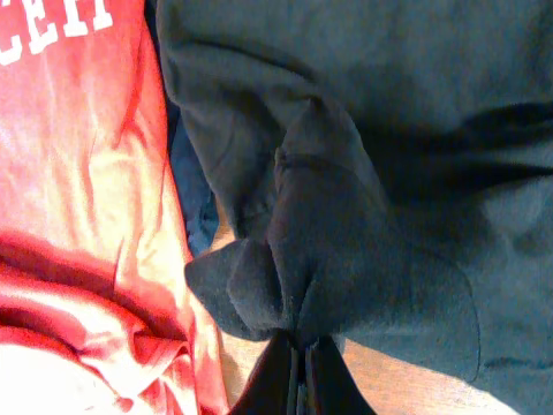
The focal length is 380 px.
Comparing the point at (10, 378) and the point at (141, 371), the more distant object is the point at (10, 378).
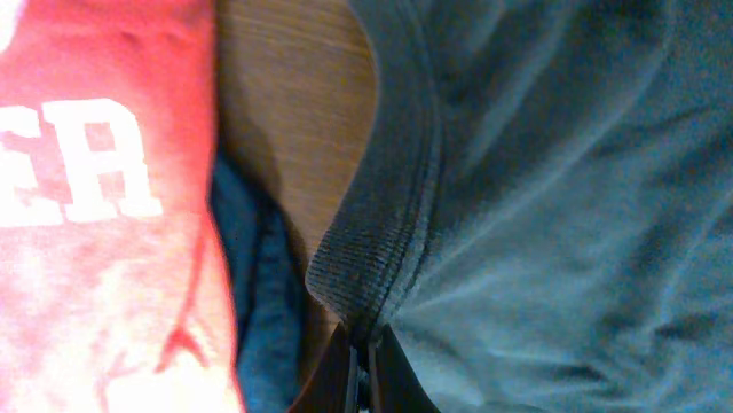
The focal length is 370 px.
Comparing the point at (128, 186) and the point at (620, 75), the more distant object is the point at (620, 75).
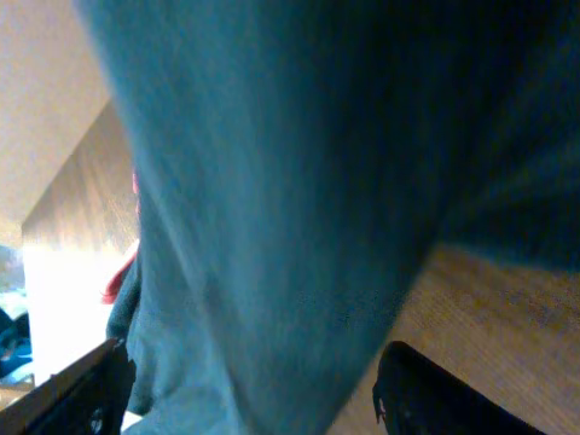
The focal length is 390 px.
Comparing the point at (35, 274) and the point at (505, 277), the more distant object is the point at (35, 274).
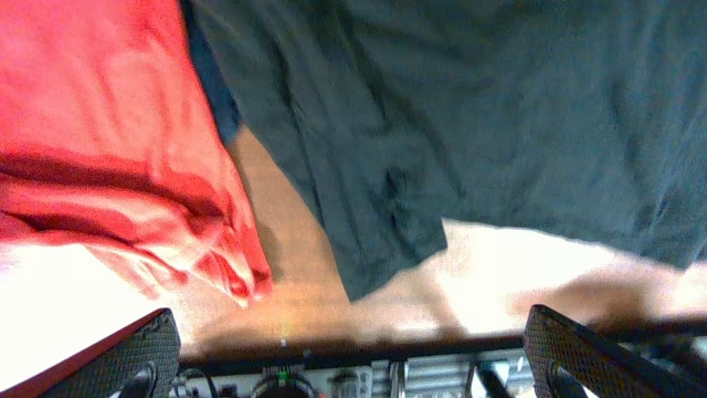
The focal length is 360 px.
Comparing the point at (243, 144) and the point at (569, 307), the more distant object is the point at (569, 307).
